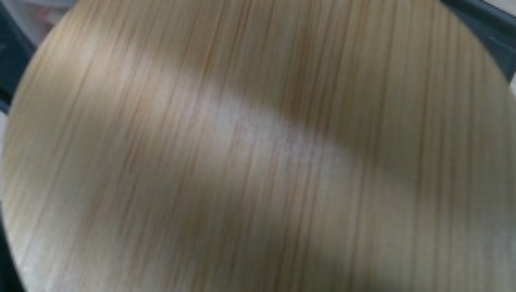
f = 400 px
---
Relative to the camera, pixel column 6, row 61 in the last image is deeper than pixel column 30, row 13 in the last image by 0.061 m.
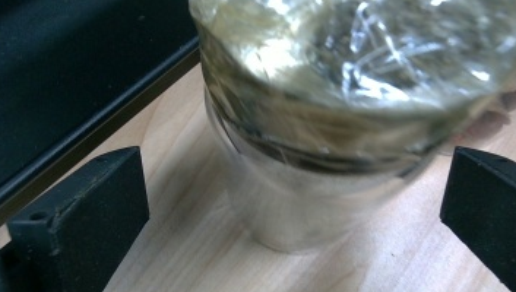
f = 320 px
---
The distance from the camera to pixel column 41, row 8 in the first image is 0.112 m.
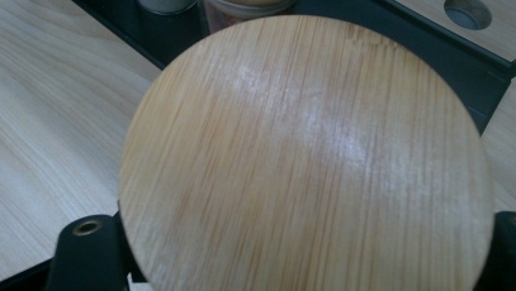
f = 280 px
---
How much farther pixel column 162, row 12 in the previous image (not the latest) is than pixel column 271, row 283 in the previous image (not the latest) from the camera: 0.053 m.
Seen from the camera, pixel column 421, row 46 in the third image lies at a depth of 0.248 m.
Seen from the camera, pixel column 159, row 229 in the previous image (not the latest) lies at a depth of 0.139 m.
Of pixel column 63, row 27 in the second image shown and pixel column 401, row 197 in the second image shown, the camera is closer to pixel column 401, row 197 in the second image shown.
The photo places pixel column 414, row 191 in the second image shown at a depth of 0.144 m.
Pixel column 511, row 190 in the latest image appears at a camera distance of 0.211 m.
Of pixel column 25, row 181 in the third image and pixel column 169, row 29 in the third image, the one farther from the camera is pixel column 169, row 29 in the third image.
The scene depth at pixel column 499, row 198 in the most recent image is 0.207 m.
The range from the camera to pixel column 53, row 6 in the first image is 0.110 m.
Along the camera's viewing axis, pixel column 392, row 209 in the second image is 0.141 m out.
